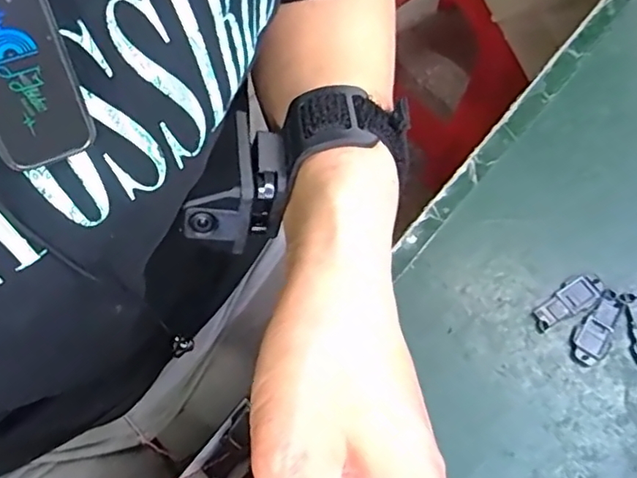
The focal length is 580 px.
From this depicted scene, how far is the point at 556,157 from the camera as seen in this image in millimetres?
332

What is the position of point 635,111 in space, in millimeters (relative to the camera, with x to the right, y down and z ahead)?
(179, -72, 342)

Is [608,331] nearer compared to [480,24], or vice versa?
[608,331]

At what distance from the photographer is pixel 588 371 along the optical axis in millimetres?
290

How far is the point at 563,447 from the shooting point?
27.8 cm

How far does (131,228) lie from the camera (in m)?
0.21

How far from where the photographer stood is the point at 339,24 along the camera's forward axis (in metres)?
0.27

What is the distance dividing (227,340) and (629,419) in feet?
0.82

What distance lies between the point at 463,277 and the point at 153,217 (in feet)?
0.54

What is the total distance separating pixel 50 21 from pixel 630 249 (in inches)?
11.40

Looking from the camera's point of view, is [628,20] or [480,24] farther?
[480,24]

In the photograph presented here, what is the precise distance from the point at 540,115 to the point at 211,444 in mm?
250

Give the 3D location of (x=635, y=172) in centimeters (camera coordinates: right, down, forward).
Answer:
(17.2, -3.6, 32.9)

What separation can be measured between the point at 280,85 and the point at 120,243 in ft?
0.35

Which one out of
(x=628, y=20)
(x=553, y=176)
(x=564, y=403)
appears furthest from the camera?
(x=628, y=20)

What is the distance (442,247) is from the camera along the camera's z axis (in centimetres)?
31.0

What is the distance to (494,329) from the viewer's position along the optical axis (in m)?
0.30

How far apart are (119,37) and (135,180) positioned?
48mm

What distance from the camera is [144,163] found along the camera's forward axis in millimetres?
195

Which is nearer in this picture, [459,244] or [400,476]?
[400,476]

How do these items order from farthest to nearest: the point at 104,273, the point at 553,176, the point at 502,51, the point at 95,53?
the point at 502,51 > the point at 553,176 > the point at 104,273 > the point at 95,53

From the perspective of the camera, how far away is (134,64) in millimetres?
177

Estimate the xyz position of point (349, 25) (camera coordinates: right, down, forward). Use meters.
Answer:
(0.014, -0.097, 0.268)
